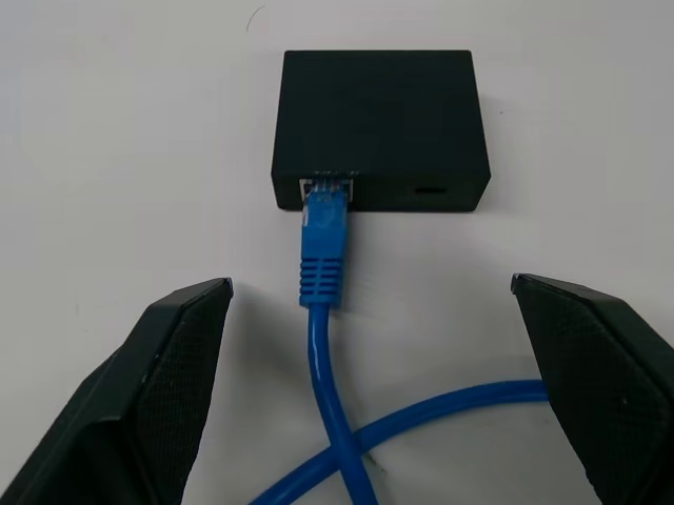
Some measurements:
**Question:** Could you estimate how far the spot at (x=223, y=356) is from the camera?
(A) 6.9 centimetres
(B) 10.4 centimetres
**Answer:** (B) 10.4 centimetres

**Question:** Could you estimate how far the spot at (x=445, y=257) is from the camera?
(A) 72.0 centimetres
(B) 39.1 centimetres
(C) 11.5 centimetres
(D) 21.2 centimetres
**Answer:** (C) 11.5 centimetres

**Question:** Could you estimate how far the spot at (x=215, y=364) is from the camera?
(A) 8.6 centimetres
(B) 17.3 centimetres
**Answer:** (A) 8.6 centimetres

